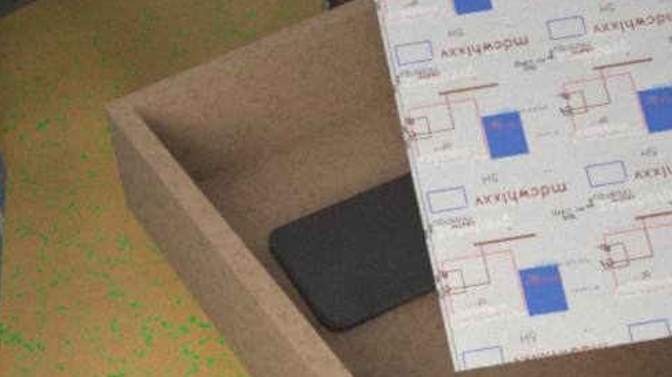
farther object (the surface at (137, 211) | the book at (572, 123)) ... The surface at (137, 211)
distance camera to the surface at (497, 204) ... 37.4cm
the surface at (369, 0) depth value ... 49.8cm
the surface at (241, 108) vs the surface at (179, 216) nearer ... The surface at (179, 216)
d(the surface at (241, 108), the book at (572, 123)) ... 18.0cm
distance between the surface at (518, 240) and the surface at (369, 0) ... 18.9cm
